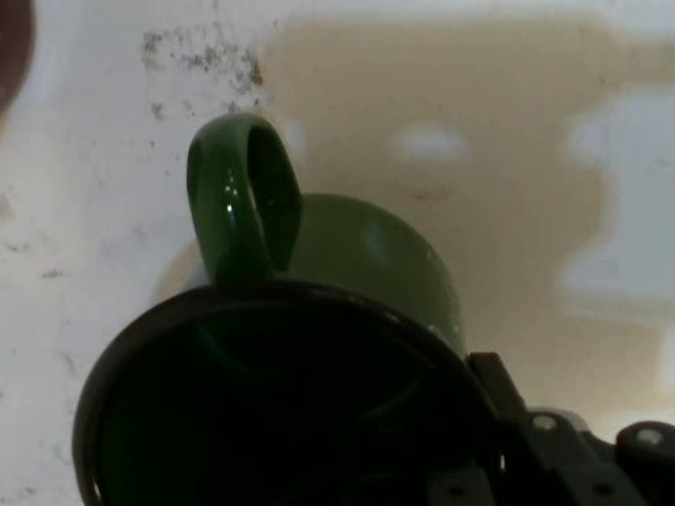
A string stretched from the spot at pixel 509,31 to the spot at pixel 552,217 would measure 5.3 centimetres.
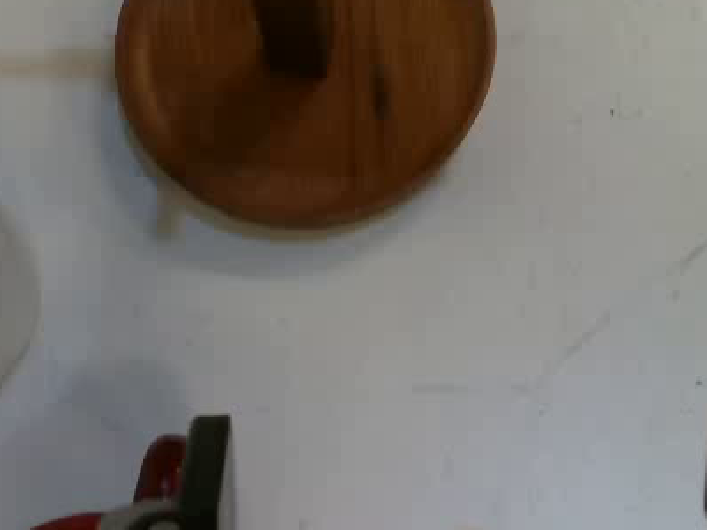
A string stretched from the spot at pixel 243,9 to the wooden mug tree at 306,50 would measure 4.5 centimetres.
